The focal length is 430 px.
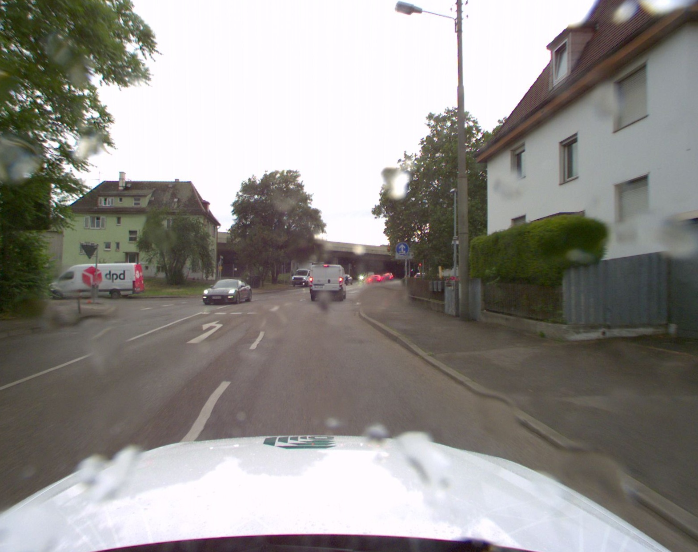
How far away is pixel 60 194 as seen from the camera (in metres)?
11.8

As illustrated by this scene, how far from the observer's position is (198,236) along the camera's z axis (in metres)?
41.3

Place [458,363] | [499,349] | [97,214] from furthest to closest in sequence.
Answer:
[97,214], [499,349], [458,363]

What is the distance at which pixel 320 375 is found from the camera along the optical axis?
680 cm

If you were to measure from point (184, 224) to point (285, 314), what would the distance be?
25388 mm

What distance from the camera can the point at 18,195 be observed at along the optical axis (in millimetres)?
11270

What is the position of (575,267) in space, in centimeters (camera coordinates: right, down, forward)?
(447, -18, 939)

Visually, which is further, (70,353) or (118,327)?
(118,327)

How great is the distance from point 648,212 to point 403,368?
8.64m

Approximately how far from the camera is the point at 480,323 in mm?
12642

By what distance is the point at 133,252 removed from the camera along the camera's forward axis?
149 ft

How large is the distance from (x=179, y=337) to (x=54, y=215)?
22.4ft

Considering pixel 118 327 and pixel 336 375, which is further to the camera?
pixel 118 327

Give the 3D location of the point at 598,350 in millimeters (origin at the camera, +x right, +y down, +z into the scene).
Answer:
(4254, 1276, 8177)

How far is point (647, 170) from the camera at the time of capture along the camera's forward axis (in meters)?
11.9

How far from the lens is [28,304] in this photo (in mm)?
13090

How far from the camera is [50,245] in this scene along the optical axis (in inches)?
519

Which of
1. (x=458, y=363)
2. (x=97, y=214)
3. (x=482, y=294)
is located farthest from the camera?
(x=97, y=214)

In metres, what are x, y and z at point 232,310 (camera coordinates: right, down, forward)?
(-5.58, 1.61, 19.80)

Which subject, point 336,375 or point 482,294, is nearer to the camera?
point 336,375

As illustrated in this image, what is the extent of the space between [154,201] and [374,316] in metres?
40.8

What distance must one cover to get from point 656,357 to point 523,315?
3.49 m

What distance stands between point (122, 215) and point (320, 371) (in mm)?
46639
